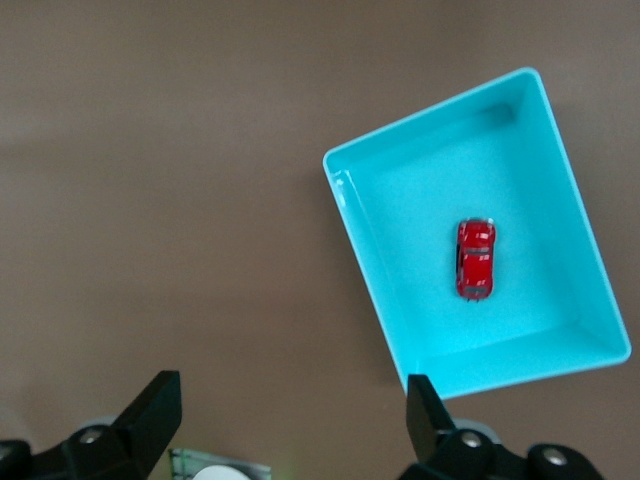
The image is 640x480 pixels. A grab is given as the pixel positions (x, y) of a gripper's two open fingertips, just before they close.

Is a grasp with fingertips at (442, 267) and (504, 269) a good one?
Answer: Yes

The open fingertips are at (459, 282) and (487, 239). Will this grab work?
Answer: No

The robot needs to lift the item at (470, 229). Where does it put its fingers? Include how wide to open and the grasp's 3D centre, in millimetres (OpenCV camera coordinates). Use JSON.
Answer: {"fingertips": [[447, 258], [499, 261]], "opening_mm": 65, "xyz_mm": [200, 23, 512]}

